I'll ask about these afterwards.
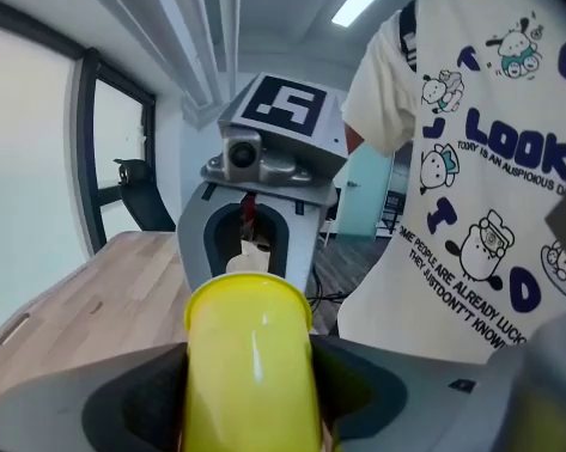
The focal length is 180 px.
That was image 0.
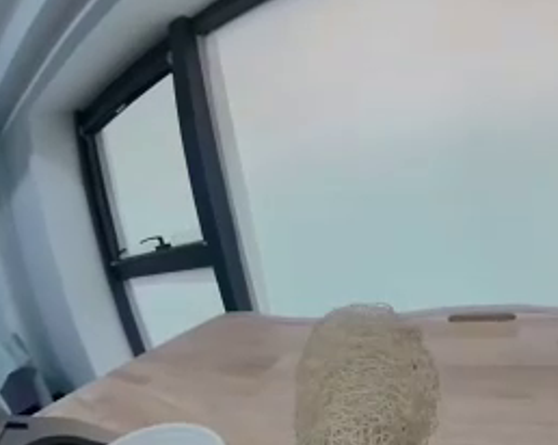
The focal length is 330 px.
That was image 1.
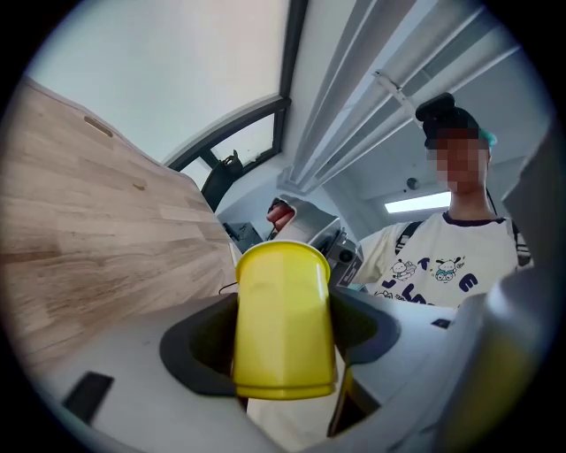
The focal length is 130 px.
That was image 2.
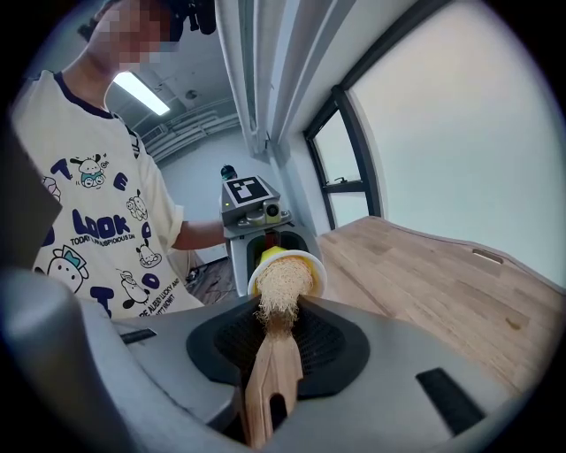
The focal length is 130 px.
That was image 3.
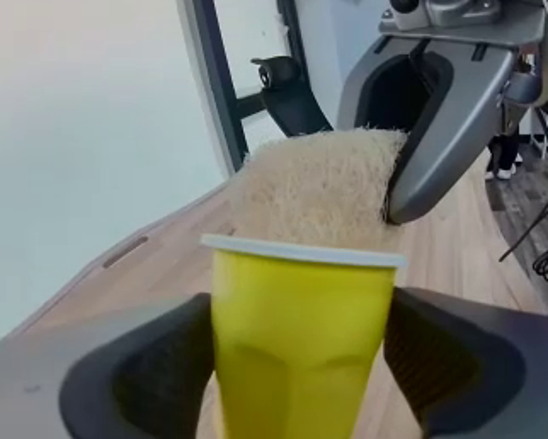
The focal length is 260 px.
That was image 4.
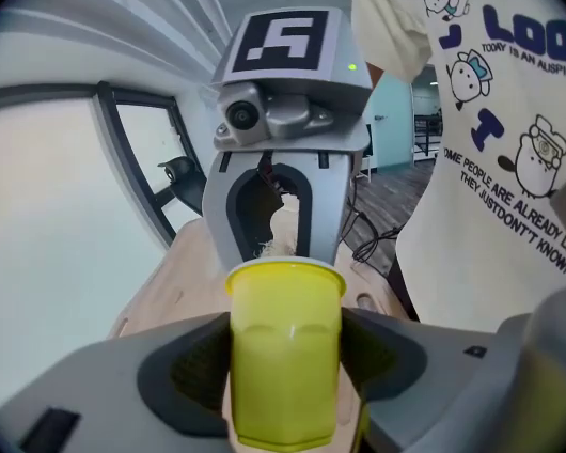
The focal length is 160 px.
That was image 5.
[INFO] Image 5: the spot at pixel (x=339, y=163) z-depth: 86 mm
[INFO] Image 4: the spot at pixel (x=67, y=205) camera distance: 715 mm
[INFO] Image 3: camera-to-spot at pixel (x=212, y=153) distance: 2247 mm
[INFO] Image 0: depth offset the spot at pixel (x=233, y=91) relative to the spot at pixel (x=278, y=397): 1803 mm
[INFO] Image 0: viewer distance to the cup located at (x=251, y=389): 60 mm
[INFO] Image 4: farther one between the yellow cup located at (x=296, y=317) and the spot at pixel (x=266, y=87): The spot at pixel (x=266, y=87)
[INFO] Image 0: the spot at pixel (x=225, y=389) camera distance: 58 mm
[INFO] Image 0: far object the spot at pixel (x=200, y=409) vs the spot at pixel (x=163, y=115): The spot at pixel (x=163, y=115)
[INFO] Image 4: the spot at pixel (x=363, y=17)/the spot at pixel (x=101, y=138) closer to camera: The spot at pixel (x=101, y=138)
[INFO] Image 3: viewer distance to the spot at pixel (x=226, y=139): 2233 mm
